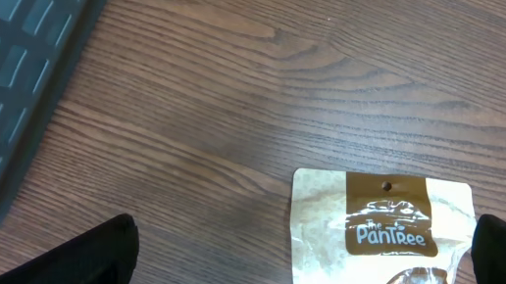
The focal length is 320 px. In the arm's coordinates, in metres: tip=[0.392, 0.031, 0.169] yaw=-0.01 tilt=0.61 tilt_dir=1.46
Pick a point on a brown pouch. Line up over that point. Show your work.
Brown pouch: pixel (382, 227)
Spot straight below the gripper: (283, 190)
Error right in the picture ≈ 0.076 m
Error up in the picture ≈ -0.026 m
Picture right, in the arm's axes = (cos(yaw), sin(yaw)) = (cos(-0.01), sin(-0.01)) = (1.000, -0.010)
Picture up, in the arm's axes = (-sin(yaw), cos(yaw)) = (0.010, 1.000)
Move = error right × picture right + error up × picture up = 0.076 × (1.000, -0.010) + (-0.026) × (0.010, 1.000) = (0.076, -0.027) m
Goal = tip + move = (0.392, 0.031) + (0.076, -0.027) = (0.468, 0.004) m
Length of the move = √(0.076² + (-0.027)²) = 0.081 m
Already lined up (within 0.02 m)? 0.081 ≥ 0.02, so no
